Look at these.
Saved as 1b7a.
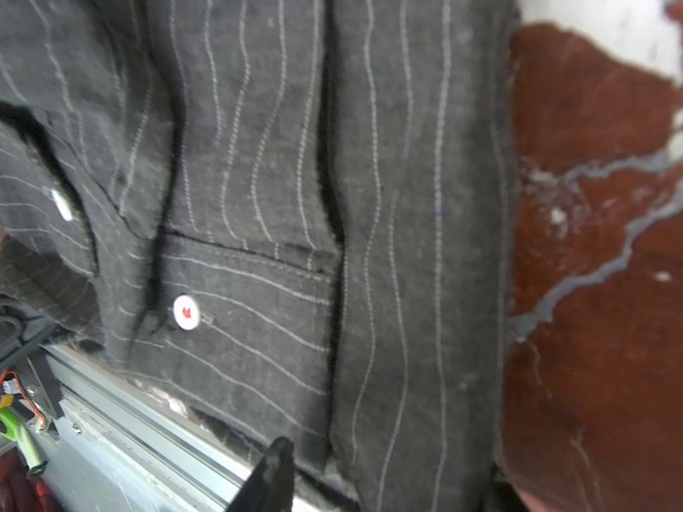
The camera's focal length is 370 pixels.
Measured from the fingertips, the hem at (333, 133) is seven centimetres away.
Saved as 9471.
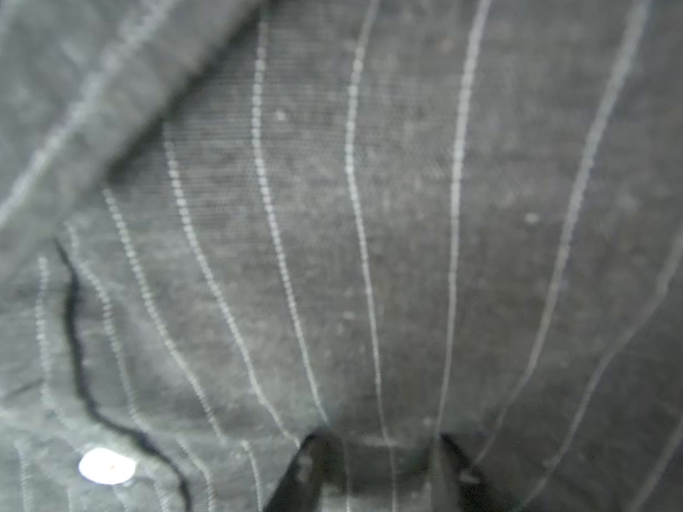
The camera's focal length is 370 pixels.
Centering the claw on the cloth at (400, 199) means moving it one centimetre to the right and six centimetres up.
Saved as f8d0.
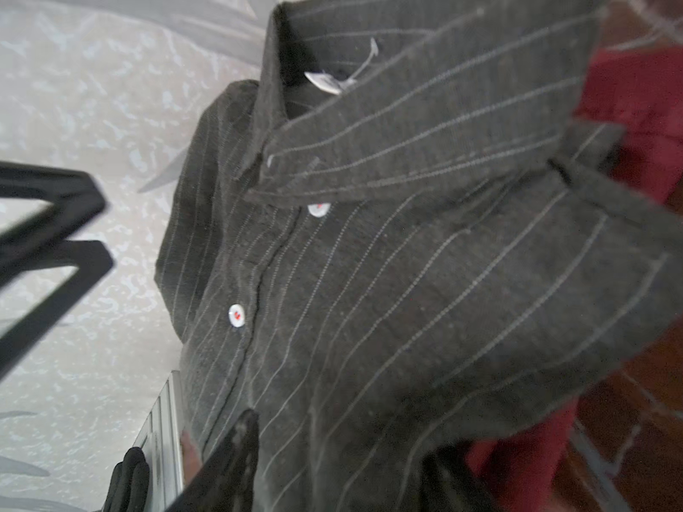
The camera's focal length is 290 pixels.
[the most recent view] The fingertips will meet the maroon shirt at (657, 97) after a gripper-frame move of nine centimetres to the right, nine centimetres up and three centimetres forward.
